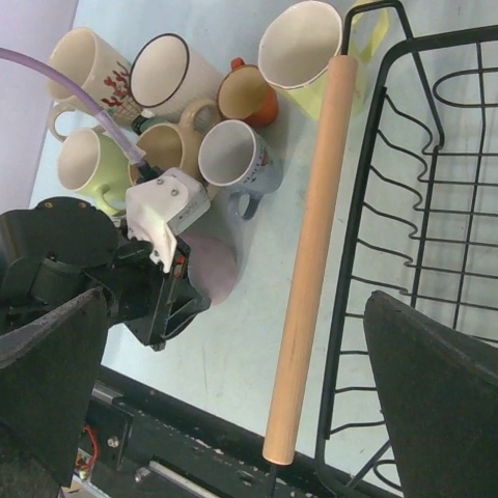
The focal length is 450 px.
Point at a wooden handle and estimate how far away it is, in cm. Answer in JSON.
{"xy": [301, 319], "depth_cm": 26.2}
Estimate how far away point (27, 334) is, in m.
0.103
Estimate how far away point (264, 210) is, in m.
0.518
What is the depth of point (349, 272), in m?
0.306
